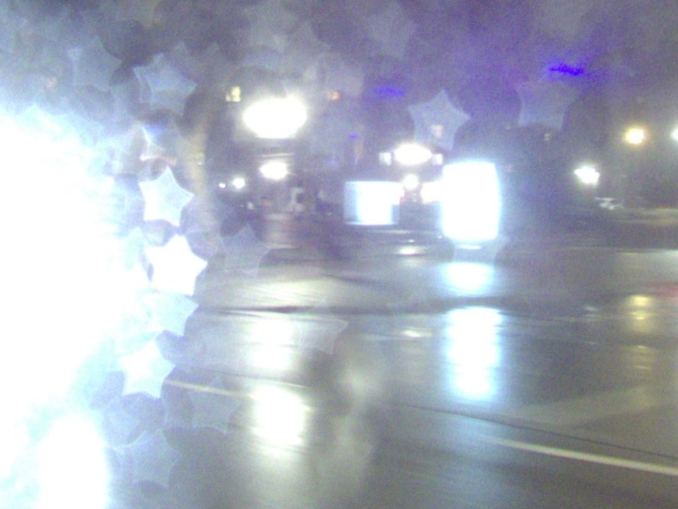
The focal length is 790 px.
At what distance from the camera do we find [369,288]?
593 inches

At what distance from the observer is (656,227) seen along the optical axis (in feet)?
84.0

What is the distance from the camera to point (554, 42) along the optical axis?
224 ft

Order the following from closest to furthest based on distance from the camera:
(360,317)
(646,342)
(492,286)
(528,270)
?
(646,342), (360,317), (492,286), (528,270)

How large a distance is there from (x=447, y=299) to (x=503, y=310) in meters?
0.90

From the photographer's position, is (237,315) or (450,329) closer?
(450,329)

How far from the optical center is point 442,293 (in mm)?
14321

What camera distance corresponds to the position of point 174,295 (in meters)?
14.5

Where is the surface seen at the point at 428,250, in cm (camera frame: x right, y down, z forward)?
(258, -15, 2460)

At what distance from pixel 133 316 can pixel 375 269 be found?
7566 millimetres

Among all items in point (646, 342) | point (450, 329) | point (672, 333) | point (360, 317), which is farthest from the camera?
point (360, 317)

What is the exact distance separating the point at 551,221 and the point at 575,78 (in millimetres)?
29521

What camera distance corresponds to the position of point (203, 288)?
15.6 metres

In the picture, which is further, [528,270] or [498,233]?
[498,233]

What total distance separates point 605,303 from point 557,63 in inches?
1935

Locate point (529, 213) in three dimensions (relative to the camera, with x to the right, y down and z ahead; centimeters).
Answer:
(746, -167, 3343)

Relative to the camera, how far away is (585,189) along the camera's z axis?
32034mm

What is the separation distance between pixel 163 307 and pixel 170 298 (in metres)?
1.11

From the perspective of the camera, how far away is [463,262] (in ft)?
65.6

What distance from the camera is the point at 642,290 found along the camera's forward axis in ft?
50.9

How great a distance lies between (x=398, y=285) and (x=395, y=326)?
4.49m

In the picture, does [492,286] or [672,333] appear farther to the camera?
[492,286]

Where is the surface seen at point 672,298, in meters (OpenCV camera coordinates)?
(5.93, 0.72, 15.70)
